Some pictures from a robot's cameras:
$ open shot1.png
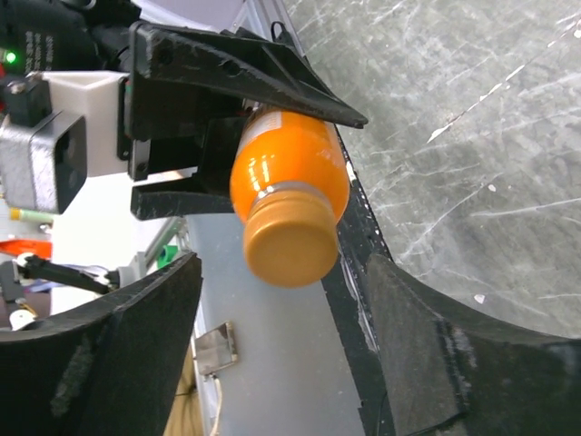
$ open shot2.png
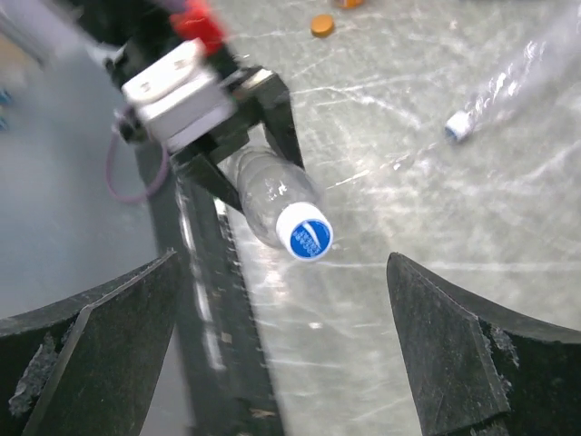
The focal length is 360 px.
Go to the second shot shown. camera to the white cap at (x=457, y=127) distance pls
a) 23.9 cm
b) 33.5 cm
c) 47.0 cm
c
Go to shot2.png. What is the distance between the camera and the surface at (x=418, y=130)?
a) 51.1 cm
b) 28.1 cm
a
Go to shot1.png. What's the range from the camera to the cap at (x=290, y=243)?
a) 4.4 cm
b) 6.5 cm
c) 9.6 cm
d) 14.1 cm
d
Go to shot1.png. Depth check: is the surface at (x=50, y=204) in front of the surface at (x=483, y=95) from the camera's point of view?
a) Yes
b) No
a
